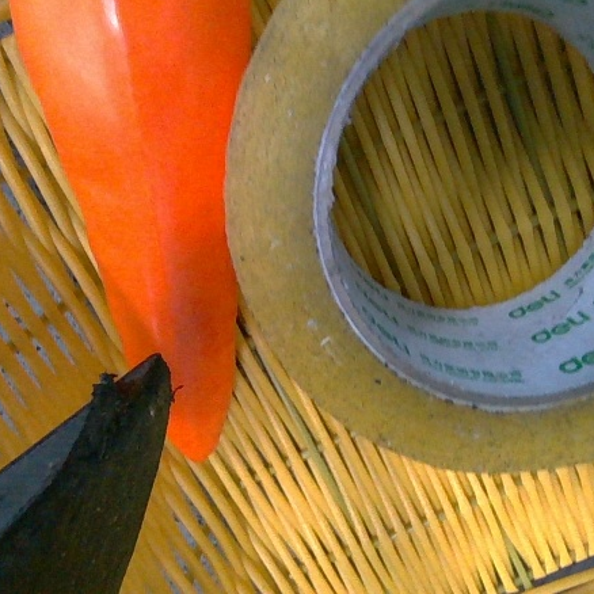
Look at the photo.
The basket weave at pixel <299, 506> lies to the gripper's left.
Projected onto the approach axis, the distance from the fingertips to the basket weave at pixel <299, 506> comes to 3.1 centimetres.
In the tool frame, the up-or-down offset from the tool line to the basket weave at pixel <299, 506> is 7.9 centimetres down.
